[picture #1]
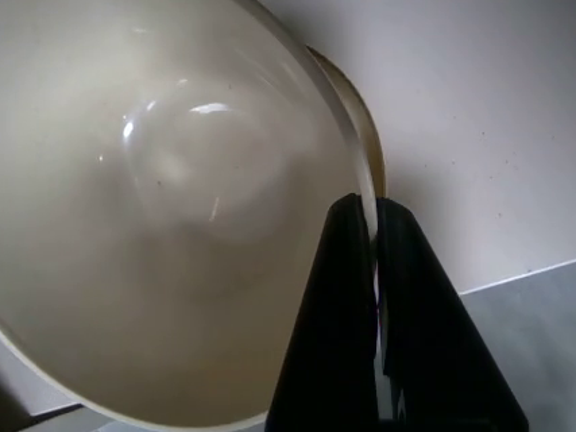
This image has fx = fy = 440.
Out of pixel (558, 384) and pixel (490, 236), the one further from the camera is pixel (558, 384).
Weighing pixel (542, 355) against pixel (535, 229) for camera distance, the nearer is pixel (535, 229).
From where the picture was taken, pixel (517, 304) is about 51.9 cm away.
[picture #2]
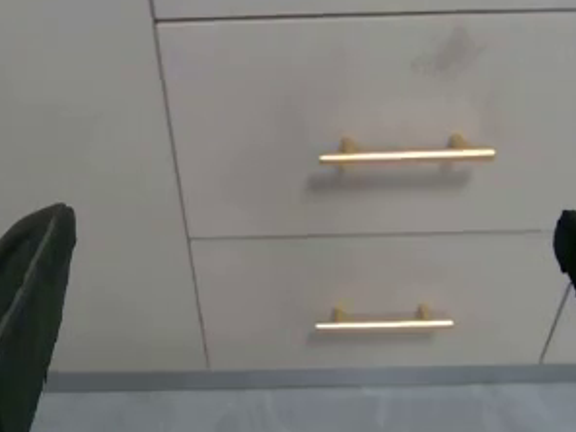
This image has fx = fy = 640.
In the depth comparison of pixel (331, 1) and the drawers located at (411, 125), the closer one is pixel (331, 1).
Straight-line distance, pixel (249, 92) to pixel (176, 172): 11.7 cm.
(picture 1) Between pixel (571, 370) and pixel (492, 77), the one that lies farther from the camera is pixel (571, 370).
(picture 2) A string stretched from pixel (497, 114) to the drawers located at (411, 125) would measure 7.7 cm.
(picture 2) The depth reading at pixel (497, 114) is 58.7 cm.
